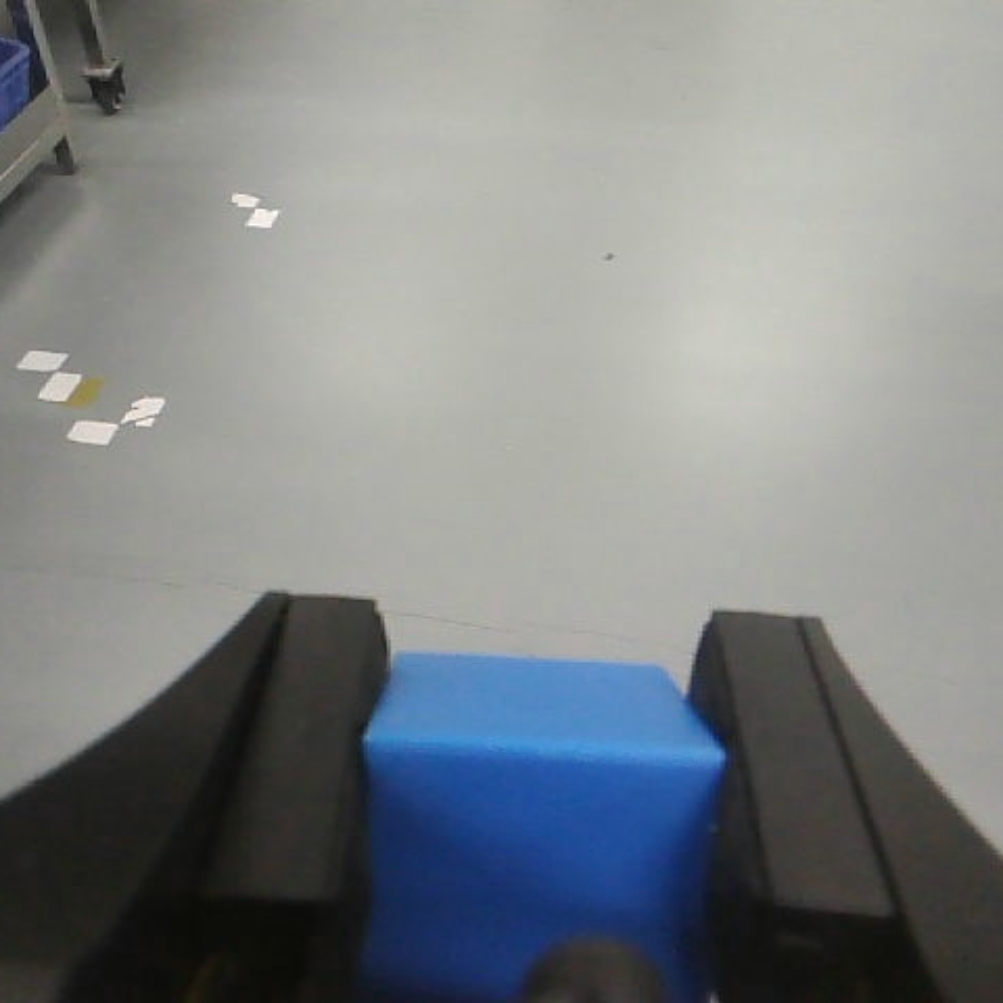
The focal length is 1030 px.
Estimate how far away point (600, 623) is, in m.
1.284
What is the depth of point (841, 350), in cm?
170.5
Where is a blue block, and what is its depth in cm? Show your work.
Position in the image: (546, 788)
Edge pixels: (543, 949), (546, 660)
Size in the image = sqrt((546 - 543)^2 + (949 - 660)^2) = 289 px
Physical size: about 3.1 cm
Distance = focal length * physical size / size in the image = 1030 * 3.1 / 289 = 11.0 cm
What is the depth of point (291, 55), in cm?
256.0
